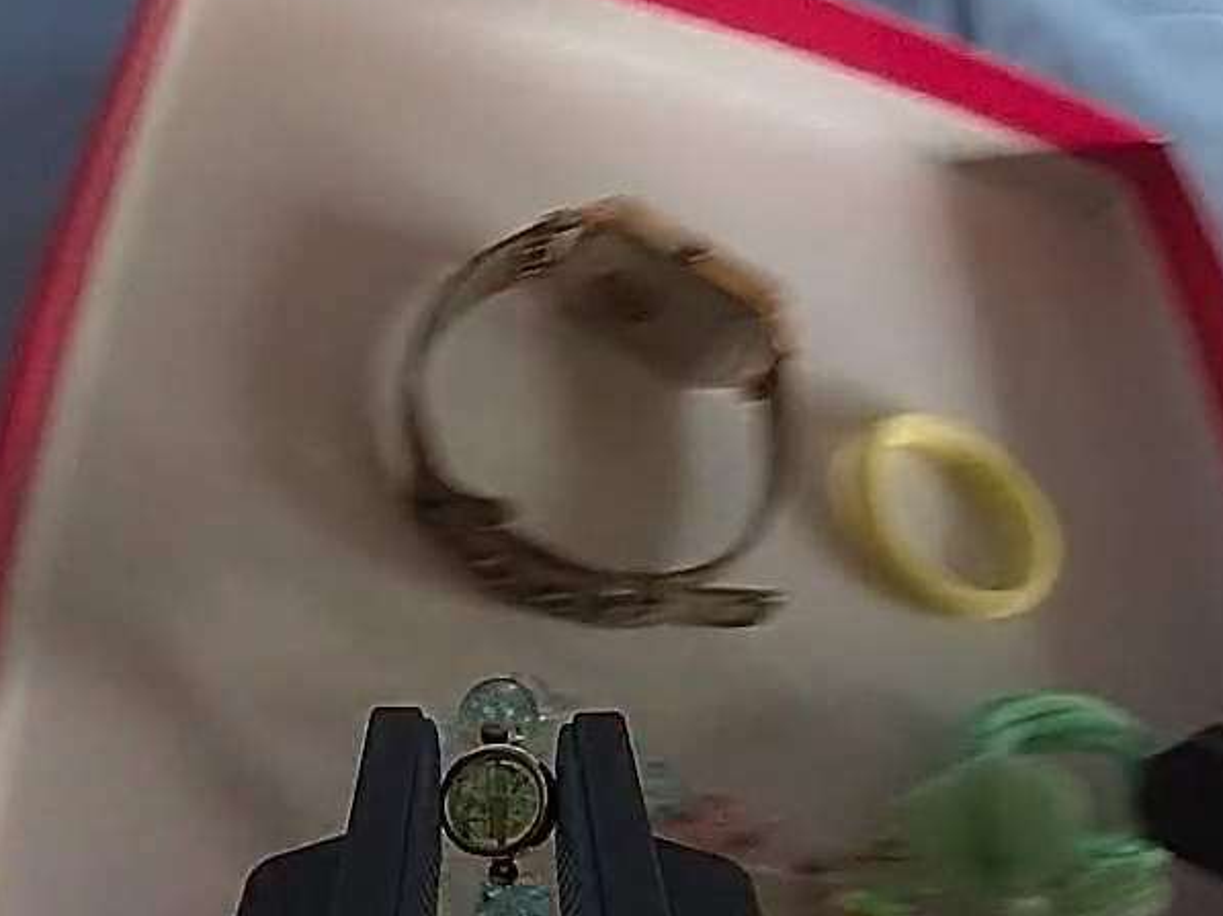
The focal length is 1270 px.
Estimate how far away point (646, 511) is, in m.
0.179
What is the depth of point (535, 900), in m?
0.121
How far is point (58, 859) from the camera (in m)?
0.131
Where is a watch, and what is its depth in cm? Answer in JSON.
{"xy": [679, 308], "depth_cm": 18.8}
